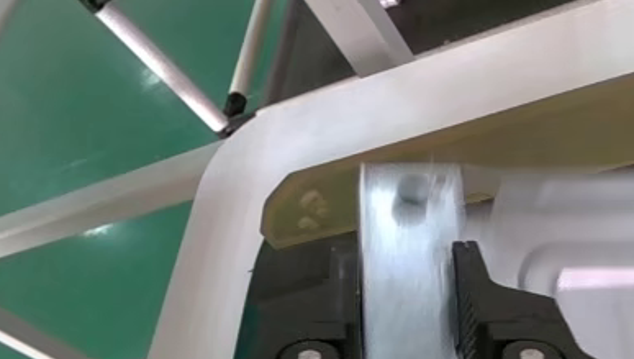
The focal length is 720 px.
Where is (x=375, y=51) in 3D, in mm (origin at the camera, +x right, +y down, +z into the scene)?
(41, -85, 494)

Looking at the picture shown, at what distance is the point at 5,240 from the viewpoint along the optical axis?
0.733 m

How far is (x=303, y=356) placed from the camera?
0.121 metres

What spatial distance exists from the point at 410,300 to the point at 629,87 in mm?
162

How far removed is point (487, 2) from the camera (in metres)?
1.032

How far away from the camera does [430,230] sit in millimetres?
163

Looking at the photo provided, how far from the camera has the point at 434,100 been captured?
1.269ft

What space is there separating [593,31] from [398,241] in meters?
0.241

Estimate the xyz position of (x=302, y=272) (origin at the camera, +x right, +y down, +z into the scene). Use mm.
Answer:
(-6, 41, 307)

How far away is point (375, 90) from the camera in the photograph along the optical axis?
0.426 m

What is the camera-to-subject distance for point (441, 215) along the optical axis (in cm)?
16.6

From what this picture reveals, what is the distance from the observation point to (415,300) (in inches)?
5.96

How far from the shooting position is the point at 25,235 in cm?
71.5

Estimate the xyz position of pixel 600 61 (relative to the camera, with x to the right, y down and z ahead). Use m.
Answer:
(0.134, -0.055, 0.336)
